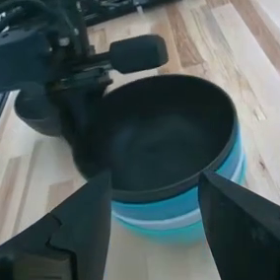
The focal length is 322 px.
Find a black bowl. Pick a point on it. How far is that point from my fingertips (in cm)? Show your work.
Where the fingertips would meet: at (155, 182), depth ≈ 10.9 cm
Black bowl: at (168, 141), depth ≈ 35.4 cm
Forward = object depth - fingertip depth = 35.4 - 10.9 = 24.5 cm
Right of the fingertips ≈ 3.7 cm
Down from the fingertips ≈ -0.3 cm
Total distance = sqrt(forward^2 + right^2 + down^2) = sqrt(24.5^2 + 3.7^2 + (-0.3)^2) = 24.8 cm
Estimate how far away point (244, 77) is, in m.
0.49
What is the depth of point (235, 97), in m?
0.46
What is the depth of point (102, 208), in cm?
8.1
